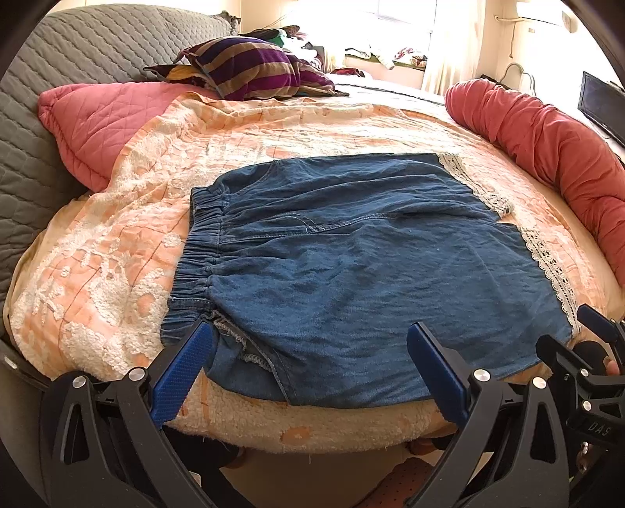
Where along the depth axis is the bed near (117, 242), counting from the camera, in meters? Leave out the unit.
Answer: 0.223
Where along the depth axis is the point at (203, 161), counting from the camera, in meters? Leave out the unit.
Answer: 0.373
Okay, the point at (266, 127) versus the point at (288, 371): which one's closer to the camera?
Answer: point at (288, 371)
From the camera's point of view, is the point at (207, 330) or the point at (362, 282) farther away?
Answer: point at (362, 282)
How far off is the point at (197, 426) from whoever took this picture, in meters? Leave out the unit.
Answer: 0.137
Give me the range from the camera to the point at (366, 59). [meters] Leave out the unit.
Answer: 2.004
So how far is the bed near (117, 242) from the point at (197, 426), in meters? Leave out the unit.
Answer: 0.227
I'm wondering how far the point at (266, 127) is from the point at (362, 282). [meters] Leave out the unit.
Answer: 0.466
